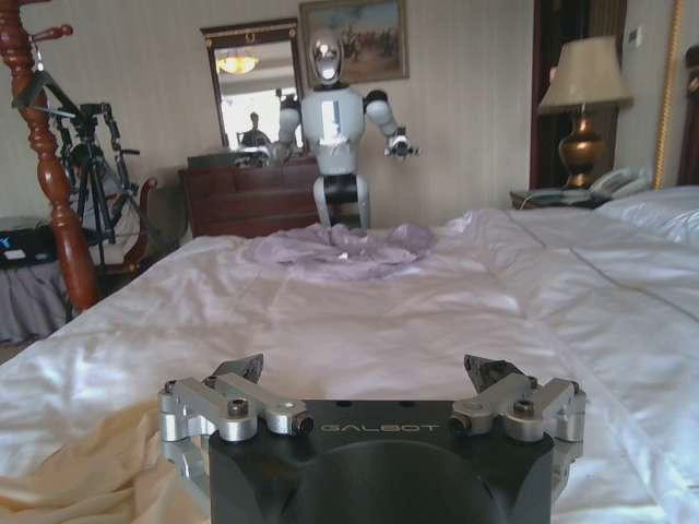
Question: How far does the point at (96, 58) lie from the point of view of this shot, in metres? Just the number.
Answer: 3.374

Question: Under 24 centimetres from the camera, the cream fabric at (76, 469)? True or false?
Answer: false

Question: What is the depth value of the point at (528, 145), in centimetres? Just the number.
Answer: 345.4

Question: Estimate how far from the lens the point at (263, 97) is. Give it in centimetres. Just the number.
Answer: 337.4

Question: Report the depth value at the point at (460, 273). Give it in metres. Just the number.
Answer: 1.113

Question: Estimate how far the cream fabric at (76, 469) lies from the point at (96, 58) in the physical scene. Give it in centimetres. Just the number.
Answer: 384.7

